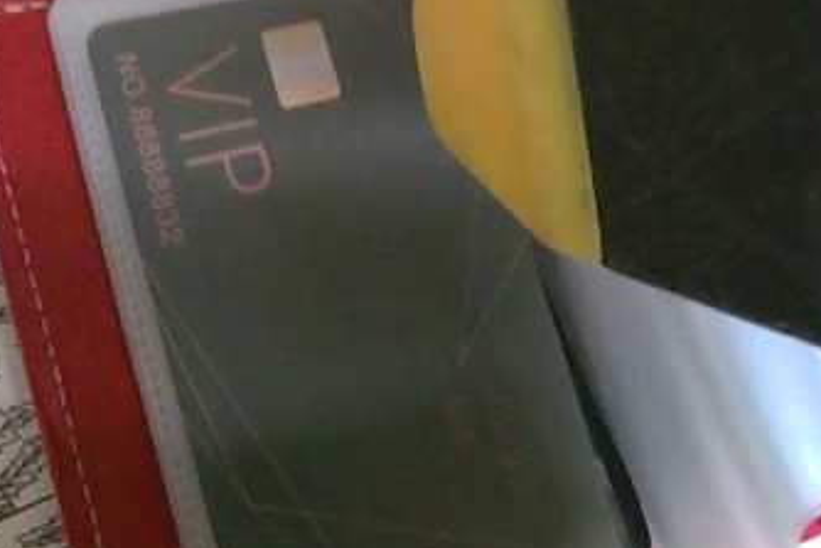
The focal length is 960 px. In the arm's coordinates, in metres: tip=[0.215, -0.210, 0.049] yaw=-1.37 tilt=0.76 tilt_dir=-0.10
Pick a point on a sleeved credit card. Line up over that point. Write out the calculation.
Sleeved credit card: at (401, 517)
Where the gripper would land: (337, 481)
Offset right in the image ≈ 0.009 m
Offset up in the image ≈ -0.004 m
Image right, in the arm's axes = (cos(yaw), sin(yaw)) = (cos(-1.37), sin(-1.37)) = (0.199, -0.980)
Image up, in the arm's axes = (-sin(yaw), cos(yaw)) = (0.980, 0.199)
Move = offset right · image right + offset up · image up = 0.009 · (0.199, -0.980) + (-0.004) · (0.980, 0.199) = (-0.002, -0.010) m
New position = tip + move = (0.215, -0.210) + (-0.002, -0.010) = (0.213, -0.220) m
Distance to move = √((-0.002)² + (-0.010)²) = 0.010 m
Lined up before the move (within 0.02 m)? 0.010 < 0.02, so yes
